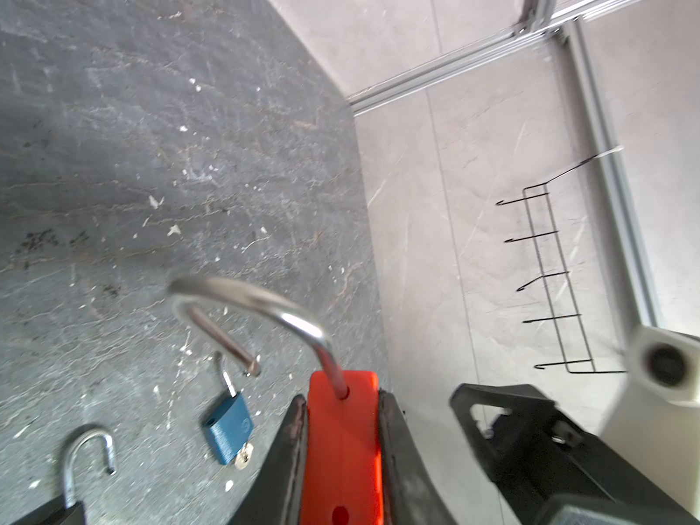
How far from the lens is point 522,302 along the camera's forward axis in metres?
0.619

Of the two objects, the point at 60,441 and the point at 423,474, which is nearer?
the point at 423,474

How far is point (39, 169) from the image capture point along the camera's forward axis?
164 mm

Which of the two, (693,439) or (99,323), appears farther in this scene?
(99,323)

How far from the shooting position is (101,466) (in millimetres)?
175

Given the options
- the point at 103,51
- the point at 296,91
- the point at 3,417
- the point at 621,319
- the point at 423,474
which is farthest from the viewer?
the point at 621,319

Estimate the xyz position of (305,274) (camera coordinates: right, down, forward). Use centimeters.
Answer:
(-6.2, 1.5, 40.8)

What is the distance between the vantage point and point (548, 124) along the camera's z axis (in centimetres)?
60.3

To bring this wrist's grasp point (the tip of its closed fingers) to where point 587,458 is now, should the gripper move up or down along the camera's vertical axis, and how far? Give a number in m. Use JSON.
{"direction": "down", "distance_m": 0.059}

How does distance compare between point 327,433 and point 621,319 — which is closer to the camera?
point 327,433

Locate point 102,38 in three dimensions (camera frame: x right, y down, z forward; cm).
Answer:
(-18.0, -15.2, 20.3)

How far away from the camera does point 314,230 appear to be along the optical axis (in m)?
0.449

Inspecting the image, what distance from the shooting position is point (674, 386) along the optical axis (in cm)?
16.2

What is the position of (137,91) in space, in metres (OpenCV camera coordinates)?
(-0.167, -0.126, 0.222)

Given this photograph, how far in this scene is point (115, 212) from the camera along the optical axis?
0.197 metres

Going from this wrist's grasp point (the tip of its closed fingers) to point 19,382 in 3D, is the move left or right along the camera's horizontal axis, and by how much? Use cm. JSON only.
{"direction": "left", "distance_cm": 16.5}

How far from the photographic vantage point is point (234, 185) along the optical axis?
0.305 meters

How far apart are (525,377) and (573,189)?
0.366m

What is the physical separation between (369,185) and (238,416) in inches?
24.11

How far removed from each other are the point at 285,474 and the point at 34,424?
0.174 metres

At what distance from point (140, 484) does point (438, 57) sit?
810 millimetres

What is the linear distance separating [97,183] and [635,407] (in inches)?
14.00

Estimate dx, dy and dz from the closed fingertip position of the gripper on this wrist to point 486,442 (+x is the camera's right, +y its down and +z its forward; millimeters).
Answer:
(93, 65, 106)

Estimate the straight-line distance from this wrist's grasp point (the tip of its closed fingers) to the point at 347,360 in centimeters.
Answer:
40.0

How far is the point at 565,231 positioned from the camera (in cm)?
58.8

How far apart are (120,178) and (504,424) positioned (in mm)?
315

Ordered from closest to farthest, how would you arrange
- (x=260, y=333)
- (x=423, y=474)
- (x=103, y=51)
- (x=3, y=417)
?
(x=423, y=474)
(x=3, y=417)
(x=103, y=51)
(x=260, y=333)
